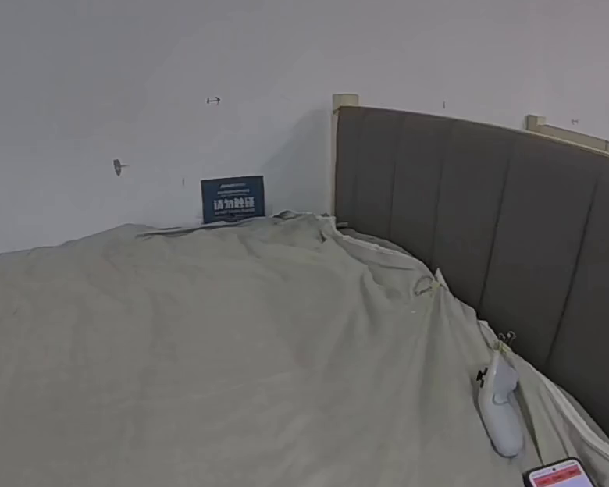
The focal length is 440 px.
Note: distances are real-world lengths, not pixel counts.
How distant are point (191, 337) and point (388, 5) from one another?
45.05 inches

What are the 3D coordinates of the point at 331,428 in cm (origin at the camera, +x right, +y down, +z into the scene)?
(3.8, 19.6, 46.0)

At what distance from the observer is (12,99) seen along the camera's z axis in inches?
36.78

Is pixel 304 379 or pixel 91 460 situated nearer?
pixel 91 460

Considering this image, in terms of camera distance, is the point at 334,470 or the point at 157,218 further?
the point at 157,218

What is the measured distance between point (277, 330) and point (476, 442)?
0.32 m

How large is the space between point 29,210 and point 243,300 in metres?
0.72

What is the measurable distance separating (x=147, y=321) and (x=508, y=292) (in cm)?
54.0

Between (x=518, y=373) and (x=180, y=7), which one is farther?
(x=180, y=7)

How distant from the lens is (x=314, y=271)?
0.82 meters

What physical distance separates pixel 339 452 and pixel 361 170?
0.73m

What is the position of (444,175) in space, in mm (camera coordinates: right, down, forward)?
(245, -118, 759)

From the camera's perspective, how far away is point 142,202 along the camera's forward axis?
45.14 inches

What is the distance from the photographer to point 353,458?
1.389ft

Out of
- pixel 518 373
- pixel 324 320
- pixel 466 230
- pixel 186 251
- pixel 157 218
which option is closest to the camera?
pixel 518 373

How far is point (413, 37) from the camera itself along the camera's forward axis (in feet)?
4.26

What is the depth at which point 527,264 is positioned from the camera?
0.58 metres

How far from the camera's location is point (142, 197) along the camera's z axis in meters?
1.14

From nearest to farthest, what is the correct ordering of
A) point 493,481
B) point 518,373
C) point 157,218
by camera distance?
point 493,481, point 518,373, point 157,218

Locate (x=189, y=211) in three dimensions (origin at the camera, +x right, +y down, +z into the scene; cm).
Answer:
(-31.3, -9.1, 120.4)

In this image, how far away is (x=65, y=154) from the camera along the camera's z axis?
3.382 ft

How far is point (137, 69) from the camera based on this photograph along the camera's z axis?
1043 millimetres

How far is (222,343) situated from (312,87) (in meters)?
0.87
